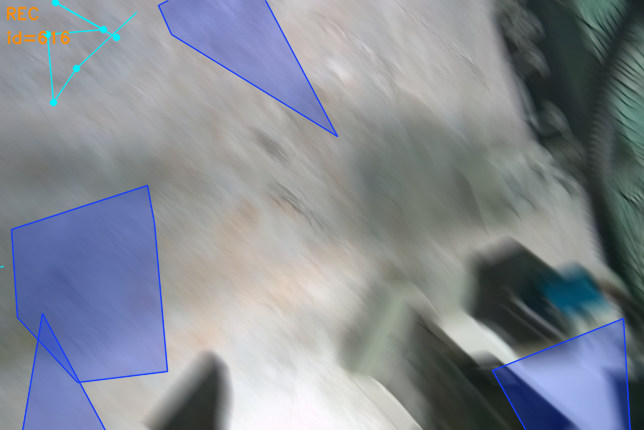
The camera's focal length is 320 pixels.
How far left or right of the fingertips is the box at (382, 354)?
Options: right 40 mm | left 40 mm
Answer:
right 40 mm
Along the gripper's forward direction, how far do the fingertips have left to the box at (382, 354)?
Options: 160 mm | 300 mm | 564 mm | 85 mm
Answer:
85 mm
